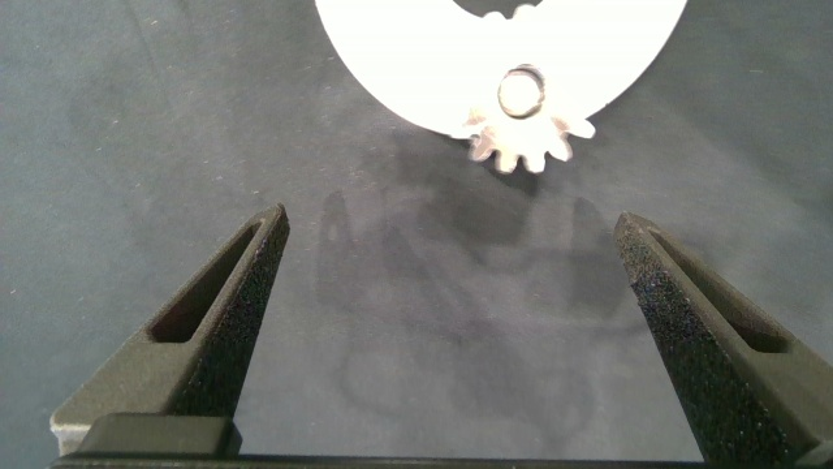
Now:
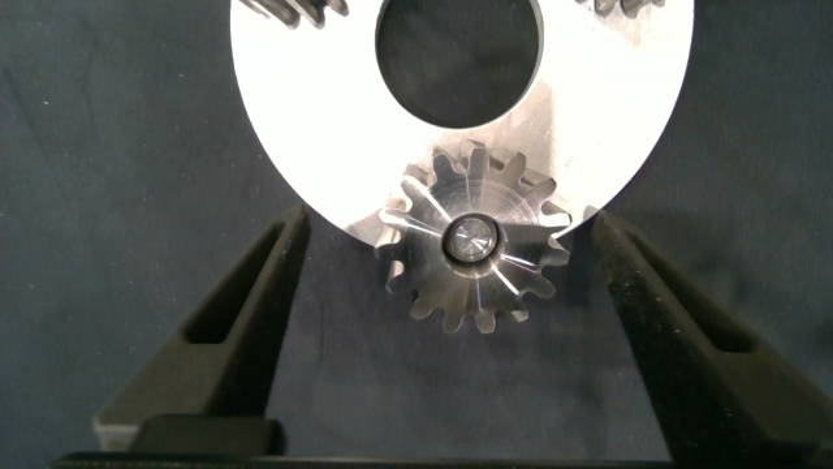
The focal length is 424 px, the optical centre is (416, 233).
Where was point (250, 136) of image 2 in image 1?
[321, 39]
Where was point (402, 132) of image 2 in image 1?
[451, 25]
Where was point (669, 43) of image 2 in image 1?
out of view
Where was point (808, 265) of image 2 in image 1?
[815, 134]
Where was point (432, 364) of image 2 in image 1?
[480, 240]
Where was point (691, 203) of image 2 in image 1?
[704, 82]
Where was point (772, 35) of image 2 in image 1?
out of view
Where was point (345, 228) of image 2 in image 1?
[404, 113]
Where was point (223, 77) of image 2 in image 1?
out of view
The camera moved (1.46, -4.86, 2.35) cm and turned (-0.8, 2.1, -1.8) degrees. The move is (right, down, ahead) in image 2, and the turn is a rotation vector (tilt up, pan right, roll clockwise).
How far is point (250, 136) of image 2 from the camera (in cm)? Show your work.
In image 1: (321, 39)
Lens distortion: small
With the camera's turn undone = (321, 39) rotated by (0.8, -2.1, 1.8) degrees = (310, 27)
Disparity in y = 27 - 136 = -109 px
Pixels from centre = 27 - 233 = -206 px
Depth = (focal length * move down - pixels from centre * move ahead) / disparity = (424 * (-4.86) - (-206) * 2.35) / (-109) = (-2060.64 - (-484.1)) / (-109) = -1576.54 / (-109) = 14.5 cm
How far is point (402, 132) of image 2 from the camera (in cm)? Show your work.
In image 1: (451, 25)
Lens distortion: small
With the camera's turn undone = (451, 25) rotated by (0.8, -2.1, 1.8) degrees = (442, 19)
Disparity in y = 19 - 132 = -113 px
Pixels from centre = 19 - 233 = -214 px
Depth = (focal length * move down - pixels from centre * move ahead) / disparity = (424 * (-4.86) - (-214) * 2.35) / (-113) = (-2060.64 - (-502.9)) / (-113) = -1557.74 / (-113) = 13.8 cm
